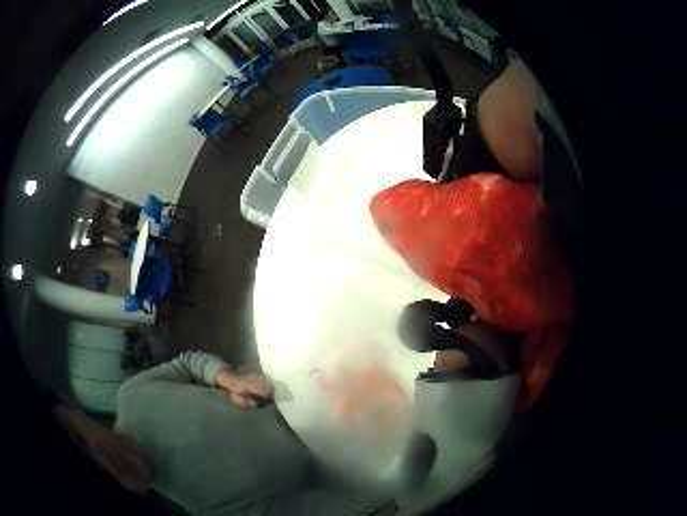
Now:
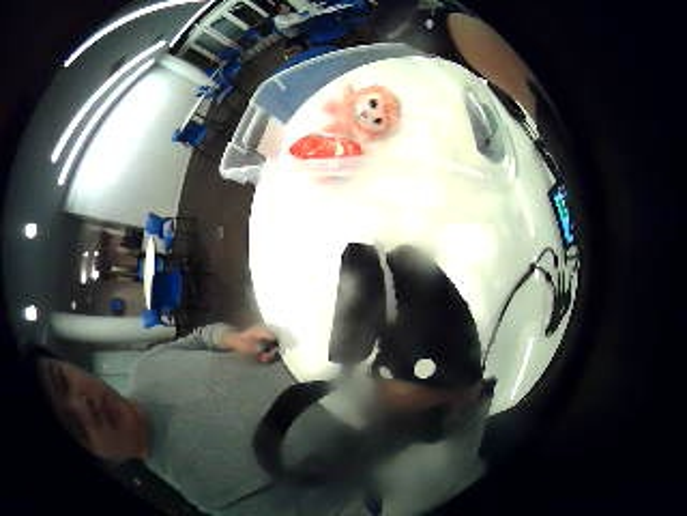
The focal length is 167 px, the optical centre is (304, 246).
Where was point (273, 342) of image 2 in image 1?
[265, 388]
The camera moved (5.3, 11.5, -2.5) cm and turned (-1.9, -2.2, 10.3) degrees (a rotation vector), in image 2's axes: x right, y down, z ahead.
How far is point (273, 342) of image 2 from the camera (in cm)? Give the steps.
Match in image 1: (265, 388)
Lens distortion: too large to triangulate
Estimated depth ≈ 35.2 cm
